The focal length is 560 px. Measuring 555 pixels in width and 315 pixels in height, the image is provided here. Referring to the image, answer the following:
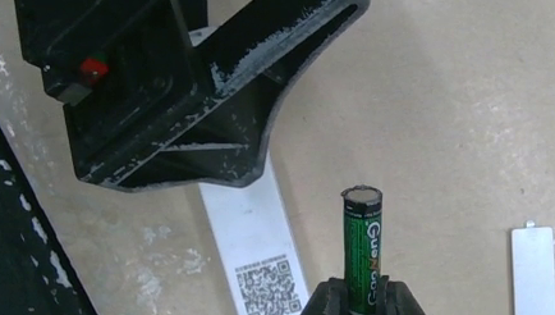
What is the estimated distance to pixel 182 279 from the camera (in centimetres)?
28.9

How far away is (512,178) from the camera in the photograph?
0.29 metres

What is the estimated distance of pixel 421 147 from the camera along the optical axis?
0.945ft

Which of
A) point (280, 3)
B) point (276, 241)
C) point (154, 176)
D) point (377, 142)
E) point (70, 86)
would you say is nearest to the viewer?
point (280, 3)

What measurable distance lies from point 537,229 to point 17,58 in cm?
27.9

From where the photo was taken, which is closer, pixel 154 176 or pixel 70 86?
pixel 70 86

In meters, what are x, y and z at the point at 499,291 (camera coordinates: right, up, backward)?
(0.120, -0.072, -0.283)

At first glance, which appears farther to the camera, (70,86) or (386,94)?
(386,94)

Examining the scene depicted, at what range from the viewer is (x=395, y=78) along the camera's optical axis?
0.952ft

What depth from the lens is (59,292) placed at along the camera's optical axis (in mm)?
287

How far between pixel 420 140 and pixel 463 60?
0.05 m

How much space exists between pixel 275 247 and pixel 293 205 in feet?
0.09

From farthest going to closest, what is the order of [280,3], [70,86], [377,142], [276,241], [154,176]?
[377,142], [276,241], [154,176], [70,86], [280,3]

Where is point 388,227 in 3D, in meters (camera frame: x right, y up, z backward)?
(0.058, -0.037, -0.287)

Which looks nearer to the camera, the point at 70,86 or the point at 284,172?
the point at 70,86

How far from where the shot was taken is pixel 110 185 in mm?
177

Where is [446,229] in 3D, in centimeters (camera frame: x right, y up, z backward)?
(9.0, -3.9, -28.6)

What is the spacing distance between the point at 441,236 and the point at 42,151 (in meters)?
0.20

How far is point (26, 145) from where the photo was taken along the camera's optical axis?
0.965 feet

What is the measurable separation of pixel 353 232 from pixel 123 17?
88 millimetres

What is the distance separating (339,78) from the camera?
291mm

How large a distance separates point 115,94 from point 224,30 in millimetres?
39

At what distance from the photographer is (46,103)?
0.29 meters
